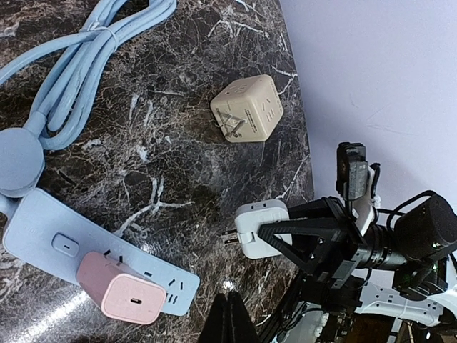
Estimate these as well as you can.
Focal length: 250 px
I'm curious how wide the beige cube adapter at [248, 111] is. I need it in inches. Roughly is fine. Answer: Looks like 3 in.
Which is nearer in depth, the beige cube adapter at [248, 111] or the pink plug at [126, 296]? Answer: The pink plug sits closer.
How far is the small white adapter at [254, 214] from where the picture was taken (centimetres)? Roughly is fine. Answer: 24 cm from the camera.
